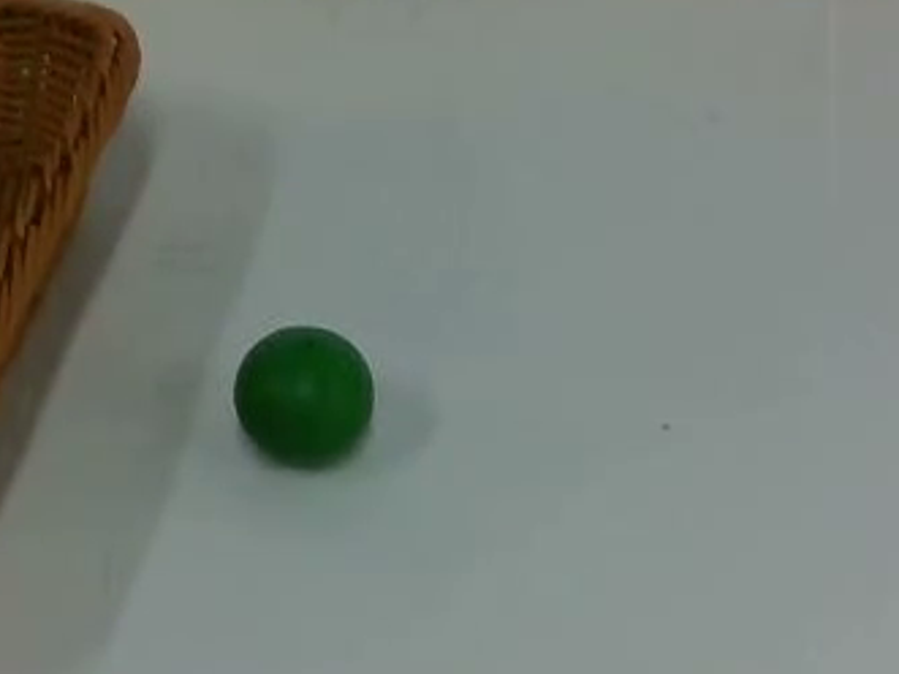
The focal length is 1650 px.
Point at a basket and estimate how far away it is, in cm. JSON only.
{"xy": [61, 178], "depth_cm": 54.8}
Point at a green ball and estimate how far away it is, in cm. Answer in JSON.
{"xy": [305, 392], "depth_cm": 51.1}
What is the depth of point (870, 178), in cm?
63.9
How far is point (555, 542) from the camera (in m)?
0.514
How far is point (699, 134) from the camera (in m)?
0.660
